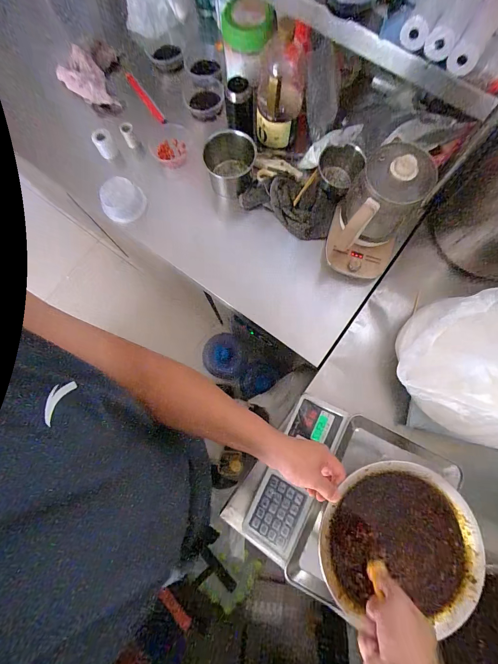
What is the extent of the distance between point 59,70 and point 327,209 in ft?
3.072

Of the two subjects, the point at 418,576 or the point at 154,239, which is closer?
the point at 418,576

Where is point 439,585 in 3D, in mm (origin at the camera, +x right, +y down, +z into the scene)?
(284, 377, 448)

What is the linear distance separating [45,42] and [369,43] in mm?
1001

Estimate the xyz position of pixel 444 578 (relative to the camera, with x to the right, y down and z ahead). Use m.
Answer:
(0.293, 0.369, 0.450)

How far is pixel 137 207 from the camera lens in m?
0.821

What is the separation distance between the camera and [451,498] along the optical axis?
0.464 metres

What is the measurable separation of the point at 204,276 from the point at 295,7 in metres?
0.704

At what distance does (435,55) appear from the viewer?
53.8cm

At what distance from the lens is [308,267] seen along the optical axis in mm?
893

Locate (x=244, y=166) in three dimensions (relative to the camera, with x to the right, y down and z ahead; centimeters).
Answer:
(-1.1, -45.3, 82.6)

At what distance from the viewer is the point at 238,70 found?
2.441 ft

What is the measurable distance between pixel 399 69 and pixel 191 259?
737 millimetres

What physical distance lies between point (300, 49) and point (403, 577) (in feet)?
3.354

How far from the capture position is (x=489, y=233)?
0.674 metres

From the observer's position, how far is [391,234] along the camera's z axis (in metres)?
0.703

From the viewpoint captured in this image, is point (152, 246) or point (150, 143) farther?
point (152, 246)

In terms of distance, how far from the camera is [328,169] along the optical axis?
2.654 feet

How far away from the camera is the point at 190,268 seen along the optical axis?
1085 mm

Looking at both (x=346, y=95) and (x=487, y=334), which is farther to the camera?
(x=346, y=95)

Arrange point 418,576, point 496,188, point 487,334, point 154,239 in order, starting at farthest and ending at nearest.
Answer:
point 154,239, point 496,188, point 487,334, point 418,576

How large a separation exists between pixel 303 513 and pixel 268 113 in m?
0.919

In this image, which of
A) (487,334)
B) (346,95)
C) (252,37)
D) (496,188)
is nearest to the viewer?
(487,334)
